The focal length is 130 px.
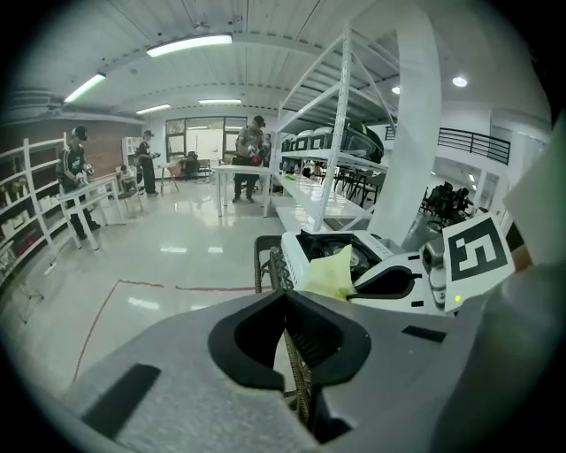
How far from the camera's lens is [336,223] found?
1.683 m

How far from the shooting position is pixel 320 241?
14.14 inches

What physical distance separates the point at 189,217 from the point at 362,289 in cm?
236.3

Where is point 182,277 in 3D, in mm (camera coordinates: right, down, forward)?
(-866, 469, 954)

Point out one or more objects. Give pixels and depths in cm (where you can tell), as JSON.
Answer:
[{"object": "cloth", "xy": [331, 272]}, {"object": "stove", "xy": [359, 261], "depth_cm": 30.7}]

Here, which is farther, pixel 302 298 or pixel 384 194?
pixel 384 194

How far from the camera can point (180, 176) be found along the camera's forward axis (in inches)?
151.35

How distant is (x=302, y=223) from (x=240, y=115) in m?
4.557

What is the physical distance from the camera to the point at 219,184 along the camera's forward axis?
1.826m

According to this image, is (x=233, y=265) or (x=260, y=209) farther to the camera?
(x=260, y=209)

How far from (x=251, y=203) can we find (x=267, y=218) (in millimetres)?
741

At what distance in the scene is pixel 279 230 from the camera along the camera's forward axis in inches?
72.19

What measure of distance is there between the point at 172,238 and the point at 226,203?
125.2 centimetres

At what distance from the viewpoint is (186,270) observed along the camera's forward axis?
1031 millimetres

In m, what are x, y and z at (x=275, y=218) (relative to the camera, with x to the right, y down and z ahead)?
(-0.114, -0.089, 2.168)

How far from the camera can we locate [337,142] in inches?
25.34

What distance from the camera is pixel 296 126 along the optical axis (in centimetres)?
165.0
